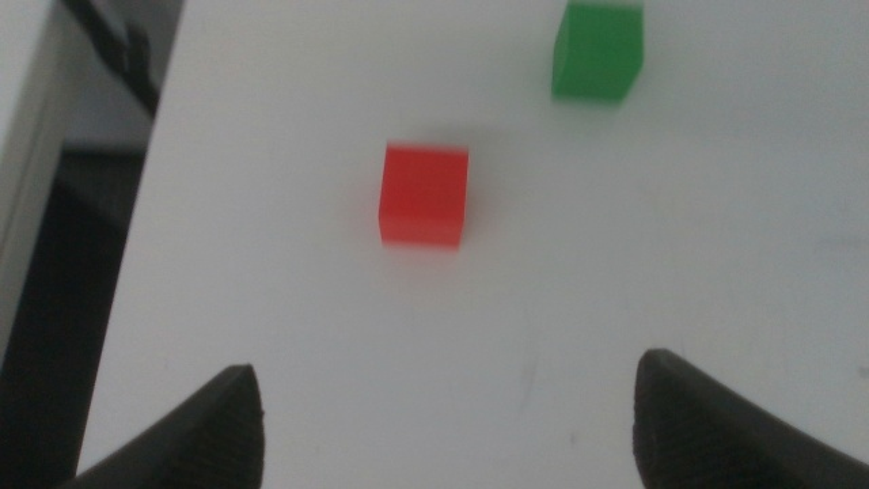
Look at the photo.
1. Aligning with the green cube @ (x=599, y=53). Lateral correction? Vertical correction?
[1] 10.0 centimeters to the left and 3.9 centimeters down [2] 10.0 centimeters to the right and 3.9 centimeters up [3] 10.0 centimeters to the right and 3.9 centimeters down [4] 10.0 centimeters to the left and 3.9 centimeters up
2
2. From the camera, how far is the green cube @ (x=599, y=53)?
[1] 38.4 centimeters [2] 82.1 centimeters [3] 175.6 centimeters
1
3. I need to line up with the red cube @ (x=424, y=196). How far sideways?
1.0 centimeters to the left
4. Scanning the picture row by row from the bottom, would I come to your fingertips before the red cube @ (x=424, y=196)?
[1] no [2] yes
2
